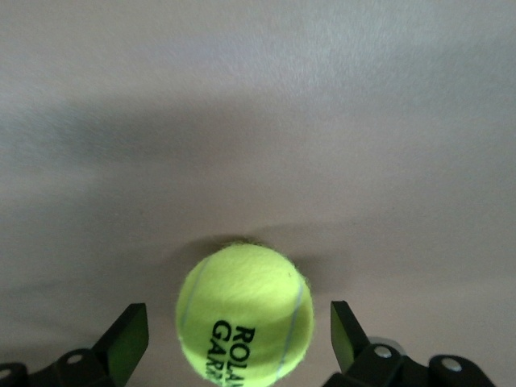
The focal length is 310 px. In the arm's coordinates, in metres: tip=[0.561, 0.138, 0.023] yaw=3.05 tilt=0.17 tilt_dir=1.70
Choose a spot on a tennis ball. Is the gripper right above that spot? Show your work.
Tennis ball: at (244, 308)
Going straight down, the gripper lands at: (239, 308)
Gap right in the image: about 0.003 m
Gap up in the image: about 0.019 m
Image right, in the arm's axes = (cos(yaw), sin(yaw)) = (cos(3.05), sin(3.05)) = (-0.996, 0.091)
Image up, in the arm's axes = (-sin(yaw), cos(yaw)) = (-0.091, -0.996)
Move = gap right * image right + gap up * image up = 0.003 * (-0.996, 0.091) + 0.019 * (-0.091, -0.996) = (-0.005, -0.019) m
Goal = tip + move = (0.561, 0.138) + (-0.005, -0.019) = (0.556, 0.119) m
Length of the move = sqrt((-0.005)^2 + (-0.019)^2) = 0.01965 m
Lined up (within 0.02 m)? 0.01965 < 0.02, so yes
